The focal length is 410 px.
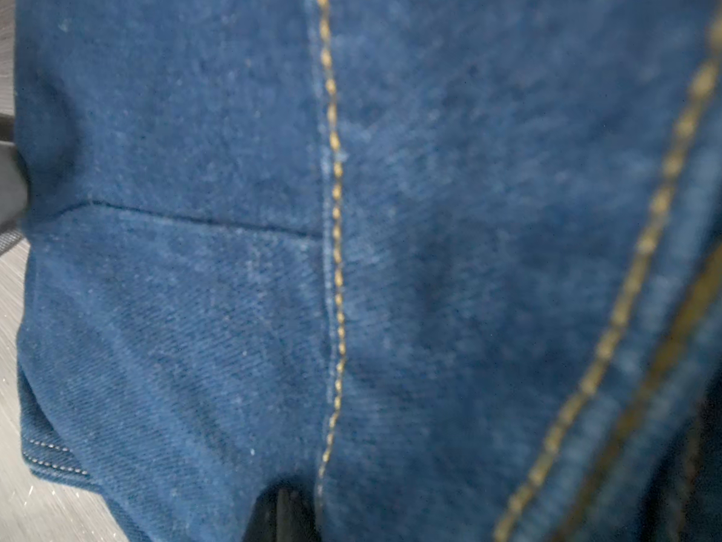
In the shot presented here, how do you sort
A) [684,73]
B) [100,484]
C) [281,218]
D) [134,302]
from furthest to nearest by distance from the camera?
[100,484] → [134,302] → [281,218] → [684,73]

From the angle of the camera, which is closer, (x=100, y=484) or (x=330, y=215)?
(x=330, y=215)

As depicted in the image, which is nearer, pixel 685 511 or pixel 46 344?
pixel 685 511

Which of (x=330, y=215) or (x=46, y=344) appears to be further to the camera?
(x=46, y=344)

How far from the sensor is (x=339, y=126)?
0.068m

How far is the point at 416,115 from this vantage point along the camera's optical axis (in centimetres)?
6.3

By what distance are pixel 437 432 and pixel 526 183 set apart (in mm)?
44

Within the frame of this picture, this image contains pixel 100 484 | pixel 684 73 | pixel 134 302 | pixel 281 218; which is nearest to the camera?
pixel 684 73

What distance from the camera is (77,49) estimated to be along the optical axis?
0.094 meters

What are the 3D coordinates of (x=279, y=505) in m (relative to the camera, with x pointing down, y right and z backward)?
(0.045, -0.017, -0.082)

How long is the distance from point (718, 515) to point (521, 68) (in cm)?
6.9

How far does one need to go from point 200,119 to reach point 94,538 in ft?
0.720

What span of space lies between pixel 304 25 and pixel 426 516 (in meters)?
0.085

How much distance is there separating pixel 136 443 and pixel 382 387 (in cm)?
8.4

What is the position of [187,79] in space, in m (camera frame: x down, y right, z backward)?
(-0.039, -0.038, -0.083)

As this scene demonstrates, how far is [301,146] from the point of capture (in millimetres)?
73

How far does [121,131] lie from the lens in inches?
3.64

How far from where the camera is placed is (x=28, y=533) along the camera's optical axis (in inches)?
9.61

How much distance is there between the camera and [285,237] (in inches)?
3.15

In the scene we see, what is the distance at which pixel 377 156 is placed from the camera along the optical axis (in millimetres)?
67

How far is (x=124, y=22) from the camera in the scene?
89 mm

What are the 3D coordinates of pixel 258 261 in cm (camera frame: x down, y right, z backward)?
(-0.2, -2.2, -8.4)

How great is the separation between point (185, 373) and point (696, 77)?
106mm
